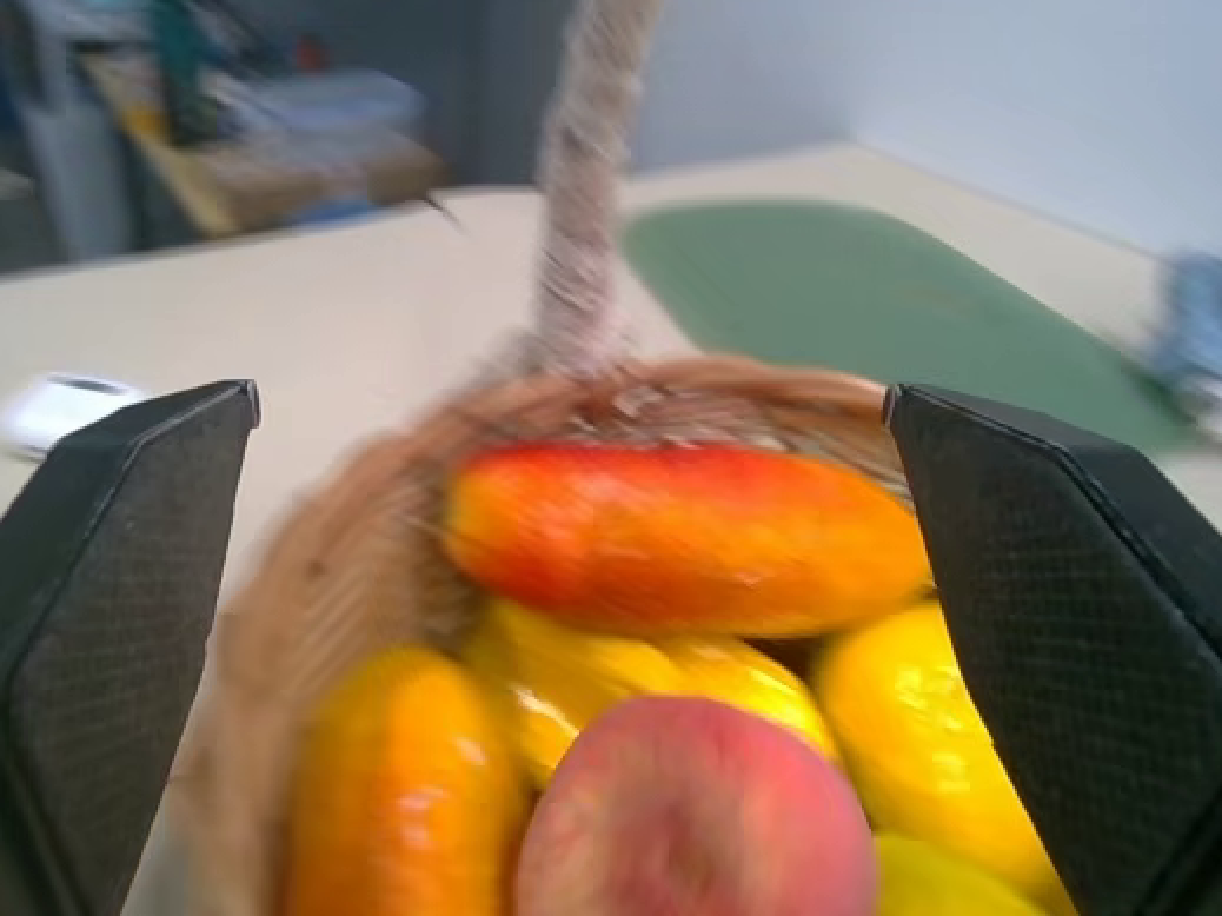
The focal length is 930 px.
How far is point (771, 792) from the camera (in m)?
0.153
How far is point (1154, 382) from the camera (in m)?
0.476
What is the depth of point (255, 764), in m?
0.160
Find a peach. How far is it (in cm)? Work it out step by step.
Location: (695, 811)
Edges: (535, 807), (858, 807)
Span in pixels = 858 - 535 = 323 px
Actual span ≈ 5.5 cm
Depth = focal length * actual span / span in pixels = 930 * 5.5 / 323 = 15.8 cm
